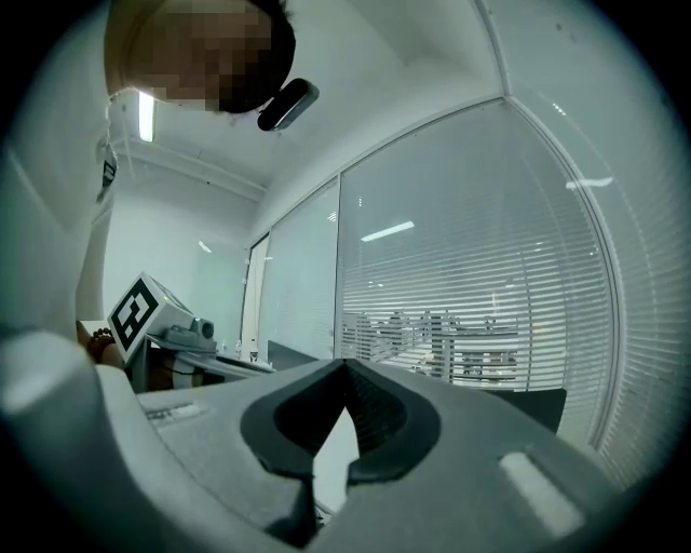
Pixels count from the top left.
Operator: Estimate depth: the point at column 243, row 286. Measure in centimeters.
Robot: 224.1
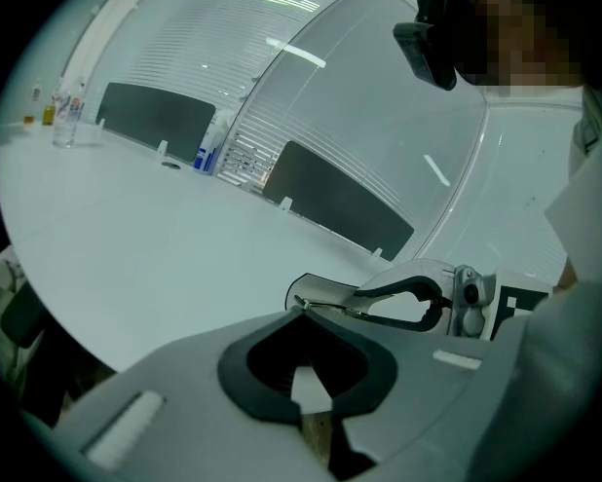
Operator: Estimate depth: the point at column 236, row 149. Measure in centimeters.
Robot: 46.3
